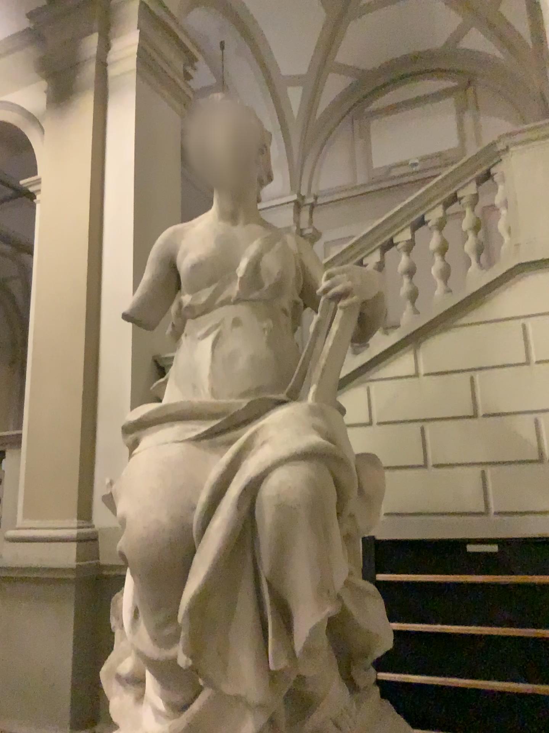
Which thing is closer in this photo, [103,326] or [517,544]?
[517,544]

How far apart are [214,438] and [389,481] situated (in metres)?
1.93

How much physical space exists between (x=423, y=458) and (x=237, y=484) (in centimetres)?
219

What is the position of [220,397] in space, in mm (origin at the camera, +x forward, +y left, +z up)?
(2584, 225, -166)

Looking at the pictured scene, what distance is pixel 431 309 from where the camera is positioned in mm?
4113

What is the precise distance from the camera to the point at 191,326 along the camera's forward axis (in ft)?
9.17

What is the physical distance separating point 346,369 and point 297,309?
1.42 m

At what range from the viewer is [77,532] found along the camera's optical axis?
438 cm

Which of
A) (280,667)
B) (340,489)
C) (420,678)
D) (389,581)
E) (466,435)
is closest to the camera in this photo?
(280,667)

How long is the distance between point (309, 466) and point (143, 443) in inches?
31.7

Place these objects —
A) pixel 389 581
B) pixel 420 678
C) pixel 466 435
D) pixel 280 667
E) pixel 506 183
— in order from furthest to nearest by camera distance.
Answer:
pixel 506 183, pixel 466 435, pixel 389 581, pixel 420 678, pixel 280 667

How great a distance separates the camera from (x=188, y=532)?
2125 millimetres

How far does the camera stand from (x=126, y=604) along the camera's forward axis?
226cm

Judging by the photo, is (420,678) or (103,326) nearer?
(420,678)

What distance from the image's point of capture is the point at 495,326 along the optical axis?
3.91 metres

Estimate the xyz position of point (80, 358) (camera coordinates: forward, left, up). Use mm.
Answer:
(4758, 1506, 6)

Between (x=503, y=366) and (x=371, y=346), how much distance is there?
2.80 ft

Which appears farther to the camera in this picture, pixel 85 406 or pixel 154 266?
pixel 85 406

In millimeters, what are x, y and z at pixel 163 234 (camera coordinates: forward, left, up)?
(3031, 548, 614)

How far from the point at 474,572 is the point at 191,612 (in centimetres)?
192

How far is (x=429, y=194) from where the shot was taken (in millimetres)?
4320

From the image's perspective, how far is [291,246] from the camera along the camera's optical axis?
118 inches

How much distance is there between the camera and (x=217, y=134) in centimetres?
299
